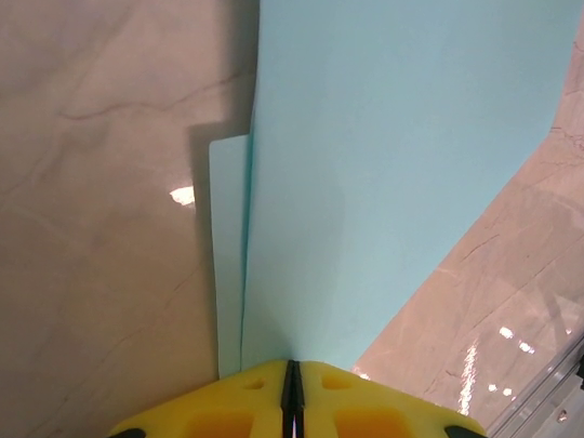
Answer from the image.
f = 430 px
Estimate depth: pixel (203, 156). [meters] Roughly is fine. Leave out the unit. 0.06
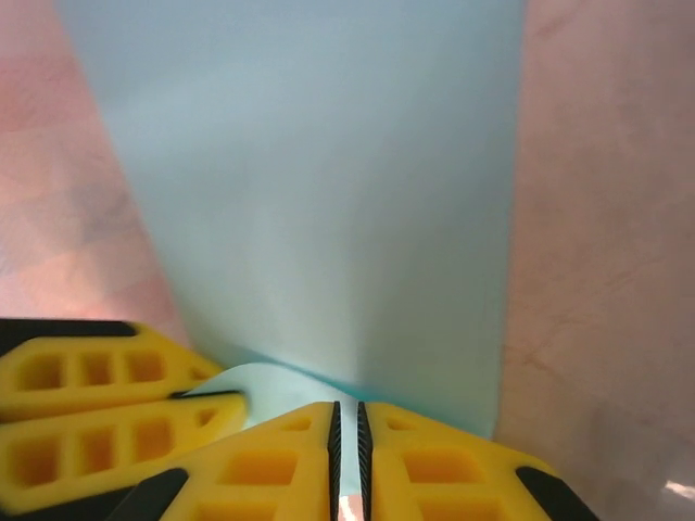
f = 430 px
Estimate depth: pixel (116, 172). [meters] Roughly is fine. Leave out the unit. 0.13
